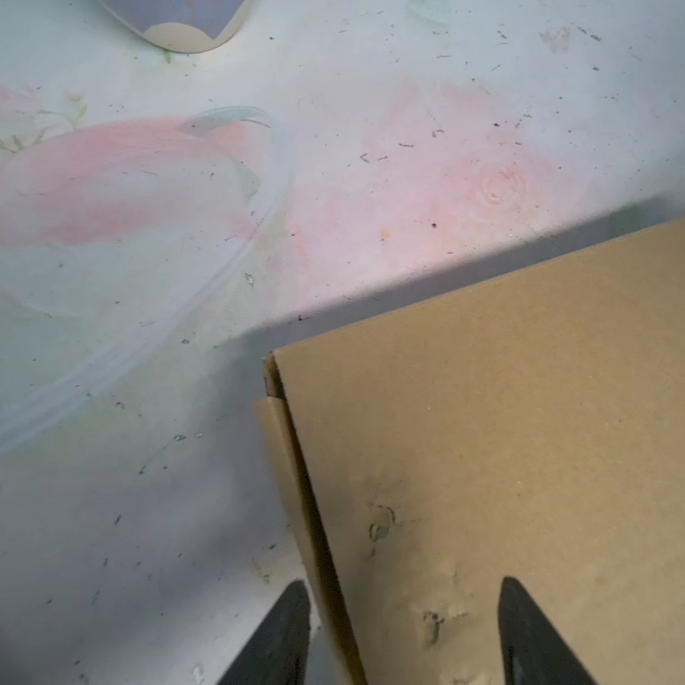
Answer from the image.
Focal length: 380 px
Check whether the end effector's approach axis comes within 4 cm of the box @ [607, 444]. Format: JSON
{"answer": false}

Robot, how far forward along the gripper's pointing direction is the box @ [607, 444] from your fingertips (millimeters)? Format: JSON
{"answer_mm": 64}

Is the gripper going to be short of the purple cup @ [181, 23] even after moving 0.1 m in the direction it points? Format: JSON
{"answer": true}

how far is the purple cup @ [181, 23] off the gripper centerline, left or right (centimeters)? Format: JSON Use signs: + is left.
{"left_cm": 12.6}

